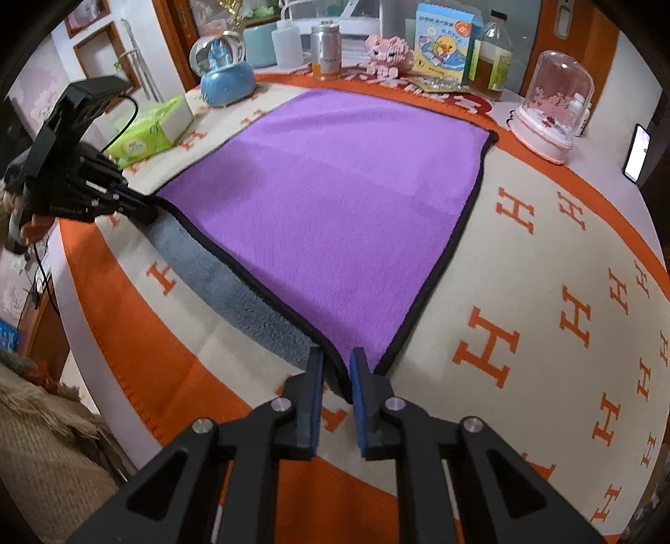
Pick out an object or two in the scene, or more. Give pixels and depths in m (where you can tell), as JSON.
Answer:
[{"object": "orange-and-cream blanket", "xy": [545, 293], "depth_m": 0.164}, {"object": "snow globe", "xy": [553, 113]}, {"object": "towel", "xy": [335, 201], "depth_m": 0.208}]

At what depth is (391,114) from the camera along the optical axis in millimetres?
264

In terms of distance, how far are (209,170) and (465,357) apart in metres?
0.309

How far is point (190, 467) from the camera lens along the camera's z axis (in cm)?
4.5

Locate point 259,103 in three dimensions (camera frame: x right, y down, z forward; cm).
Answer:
(-12.2, -29.3, 31.8)

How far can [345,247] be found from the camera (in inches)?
7.43

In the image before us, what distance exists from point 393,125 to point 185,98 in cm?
34.5

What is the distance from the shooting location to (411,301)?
168 millimetres

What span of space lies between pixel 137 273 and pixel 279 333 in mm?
172

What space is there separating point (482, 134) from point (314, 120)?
0.694 feet

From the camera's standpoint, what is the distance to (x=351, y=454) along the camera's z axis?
13.3 cm

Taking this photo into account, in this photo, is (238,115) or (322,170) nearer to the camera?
(322,170)

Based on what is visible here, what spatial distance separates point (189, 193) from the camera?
231 mm

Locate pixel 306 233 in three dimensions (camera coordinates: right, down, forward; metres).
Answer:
(-0.023, -0.042, 0.196)

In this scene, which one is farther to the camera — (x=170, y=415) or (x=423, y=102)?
(x=423, y=102)

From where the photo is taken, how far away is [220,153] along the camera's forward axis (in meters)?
0.257

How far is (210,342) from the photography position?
6.62 inches

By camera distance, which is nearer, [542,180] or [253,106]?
[542,180]
